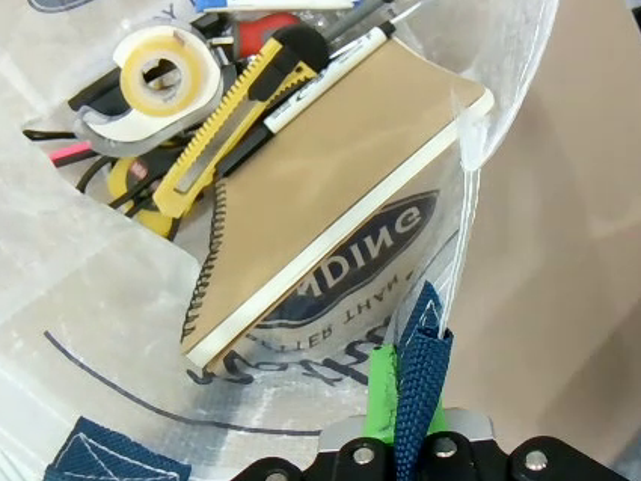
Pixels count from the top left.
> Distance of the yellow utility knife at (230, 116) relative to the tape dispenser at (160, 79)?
34 mm
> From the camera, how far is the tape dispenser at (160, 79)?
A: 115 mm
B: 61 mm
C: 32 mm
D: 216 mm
D: 216 mm
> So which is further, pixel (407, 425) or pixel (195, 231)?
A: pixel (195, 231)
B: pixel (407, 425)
A: pixel (195, 231)
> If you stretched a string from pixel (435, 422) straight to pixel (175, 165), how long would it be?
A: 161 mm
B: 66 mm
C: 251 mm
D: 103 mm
A: 161 mm
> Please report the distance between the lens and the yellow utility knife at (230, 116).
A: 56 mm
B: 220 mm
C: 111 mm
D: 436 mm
B: 220 mm
